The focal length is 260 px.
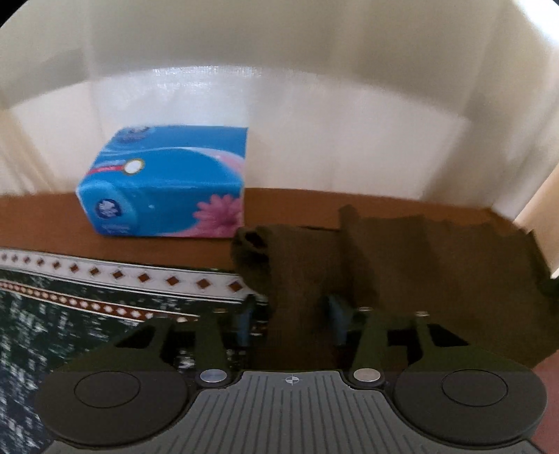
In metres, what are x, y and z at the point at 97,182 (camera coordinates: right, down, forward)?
(-0.137, -0.039, 0.147)

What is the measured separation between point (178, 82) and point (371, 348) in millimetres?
235

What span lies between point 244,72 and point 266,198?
0.118 m

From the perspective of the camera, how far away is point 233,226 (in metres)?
0.194

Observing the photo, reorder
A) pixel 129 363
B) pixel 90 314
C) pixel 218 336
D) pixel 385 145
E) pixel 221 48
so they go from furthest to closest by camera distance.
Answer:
pixel 385 145, pixel 221 48, pixel 90 314, pixel 218 336, pixel 129 363

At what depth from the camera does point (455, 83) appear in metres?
0.196

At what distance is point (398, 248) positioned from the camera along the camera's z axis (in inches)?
7.67

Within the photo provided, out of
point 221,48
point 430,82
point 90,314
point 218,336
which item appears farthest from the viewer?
point 430,82

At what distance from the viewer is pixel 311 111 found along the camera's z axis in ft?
0.739

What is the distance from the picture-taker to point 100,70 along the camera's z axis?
0.150m

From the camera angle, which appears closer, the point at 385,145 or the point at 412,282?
the point at 412,282

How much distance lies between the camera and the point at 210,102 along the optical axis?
0.204 metres

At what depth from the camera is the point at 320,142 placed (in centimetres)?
25.4

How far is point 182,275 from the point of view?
175 mm

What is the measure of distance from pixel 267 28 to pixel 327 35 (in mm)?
49

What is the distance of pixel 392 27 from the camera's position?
15.5 cm

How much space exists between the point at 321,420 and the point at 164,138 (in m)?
0.215

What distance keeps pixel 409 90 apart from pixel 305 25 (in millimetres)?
120

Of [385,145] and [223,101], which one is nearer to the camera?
[223,101]

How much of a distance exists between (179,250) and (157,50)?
0.169m

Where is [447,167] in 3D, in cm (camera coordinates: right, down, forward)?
(20.9, -9.4, 29.6)

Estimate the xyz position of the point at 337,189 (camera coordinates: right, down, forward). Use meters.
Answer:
(0.056, -0.058, 0.304)
